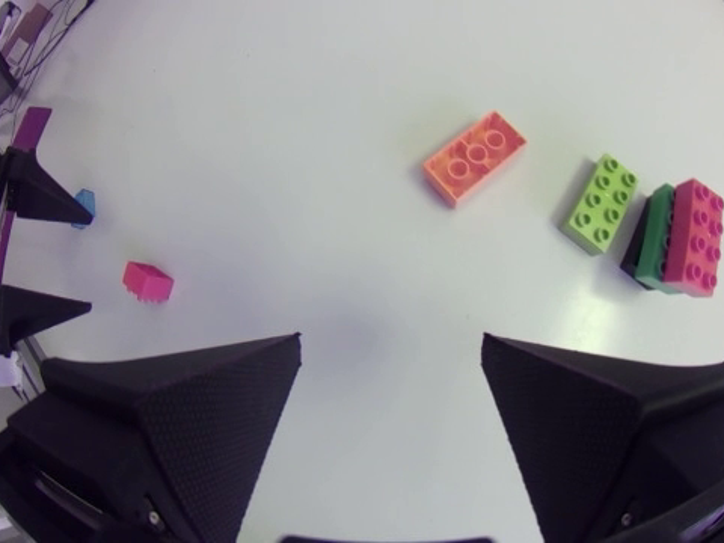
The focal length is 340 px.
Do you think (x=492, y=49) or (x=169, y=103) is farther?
(x=169, y=103)

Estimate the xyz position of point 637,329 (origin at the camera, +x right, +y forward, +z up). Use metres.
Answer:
(0.185, 0.177, -0.043)

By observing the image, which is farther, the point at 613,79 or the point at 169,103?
the point at 169,103

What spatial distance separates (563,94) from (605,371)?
236 millimetres

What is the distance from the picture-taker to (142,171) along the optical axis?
27.8 centimetres

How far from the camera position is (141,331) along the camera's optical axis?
25.8 centimetres

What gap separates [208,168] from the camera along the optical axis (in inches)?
10.15

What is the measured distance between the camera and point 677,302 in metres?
0.17

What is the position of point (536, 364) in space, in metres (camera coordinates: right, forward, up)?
(0.046, 0.081, -0.025)

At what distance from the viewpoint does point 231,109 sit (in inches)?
10.26

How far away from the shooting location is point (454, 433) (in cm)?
19.8

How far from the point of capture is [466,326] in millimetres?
204

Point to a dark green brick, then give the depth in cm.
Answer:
[649,239], 15.6 cm

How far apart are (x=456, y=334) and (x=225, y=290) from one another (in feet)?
0.54

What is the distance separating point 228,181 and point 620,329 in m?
0.31

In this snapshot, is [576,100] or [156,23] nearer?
[576,100]

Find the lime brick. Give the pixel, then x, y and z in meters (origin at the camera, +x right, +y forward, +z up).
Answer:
(601, 204), at (0.146, 0.171, 0.040)

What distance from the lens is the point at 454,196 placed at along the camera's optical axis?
0.19m

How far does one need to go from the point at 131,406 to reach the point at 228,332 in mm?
205

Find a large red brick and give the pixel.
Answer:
(696,237)
